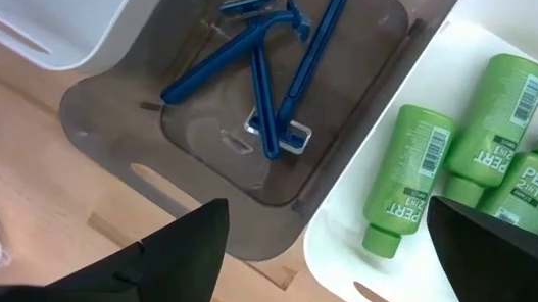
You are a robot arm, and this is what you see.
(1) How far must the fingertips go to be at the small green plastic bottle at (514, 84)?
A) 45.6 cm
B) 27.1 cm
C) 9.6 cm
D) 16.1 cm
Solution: D
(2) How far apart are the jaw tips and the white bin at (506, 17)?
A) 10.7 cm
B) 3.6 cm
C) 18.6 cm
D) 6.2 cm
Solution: C
